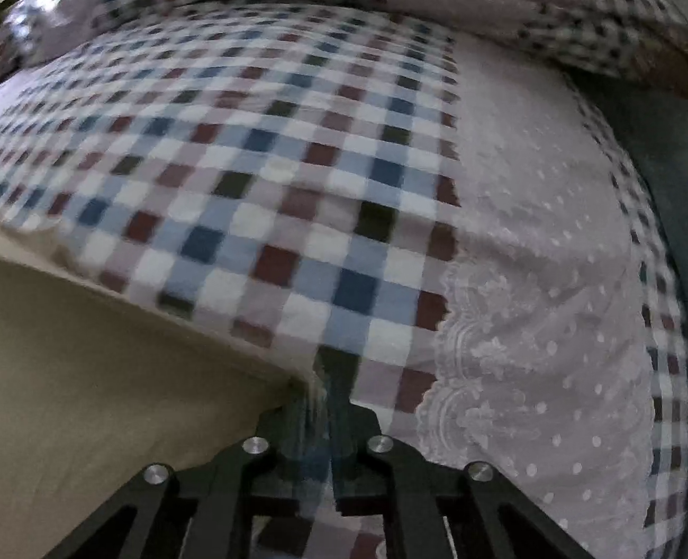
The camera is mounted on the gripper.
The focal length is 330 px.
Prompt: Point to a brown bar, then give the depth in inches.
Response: can't see any brown bar

Prompt: Is there a tan garment in this image?
Response: yes

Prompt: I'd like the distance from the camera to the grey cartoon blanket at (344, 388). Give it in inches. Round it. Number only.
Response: not in view

Prompt: How far does pixel (559, 420) lie from the point of view of this shot? Give it in inches. Round it. Number only.
Response: 7

Prompt: What's the camera's distance to pixel (241, 70)? Give it in inches. Round it. Number only.
Response: 10

